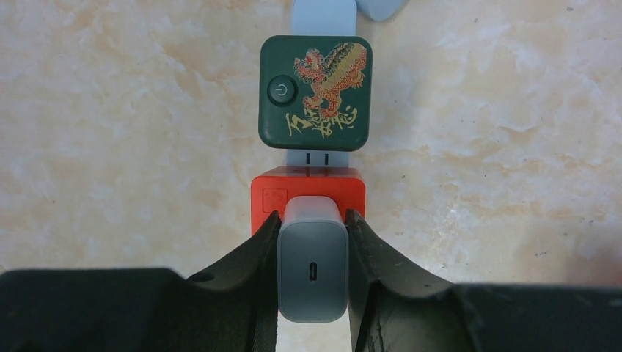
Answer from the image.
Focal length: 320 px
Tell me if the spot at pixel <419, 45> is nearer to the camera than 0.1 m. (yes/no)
No
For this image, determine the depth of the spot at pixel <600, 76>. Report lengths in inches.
8.8
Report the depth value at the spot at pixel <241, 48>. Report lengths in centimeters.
24.2
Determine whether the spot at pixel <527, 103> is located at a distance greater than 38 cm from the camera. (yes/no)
No
